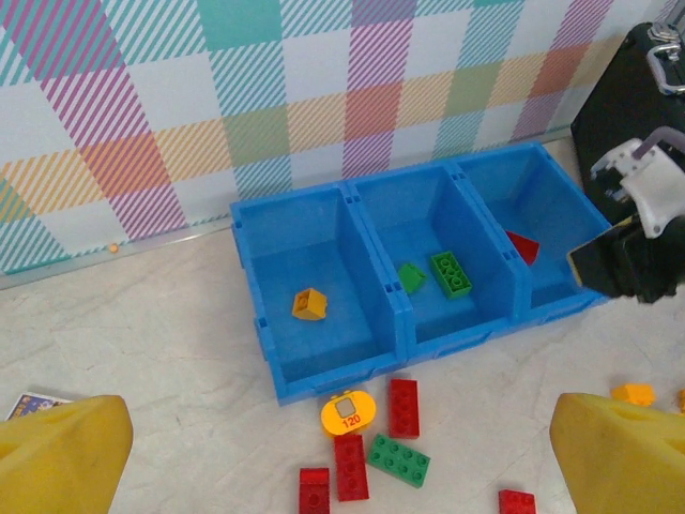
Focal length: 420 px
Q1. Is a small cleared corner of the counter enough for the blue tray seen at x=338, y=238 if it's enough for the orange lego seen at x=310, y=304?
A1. no

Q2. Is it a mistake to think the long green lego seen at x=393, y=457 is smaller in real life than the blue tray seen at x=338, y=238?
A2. no

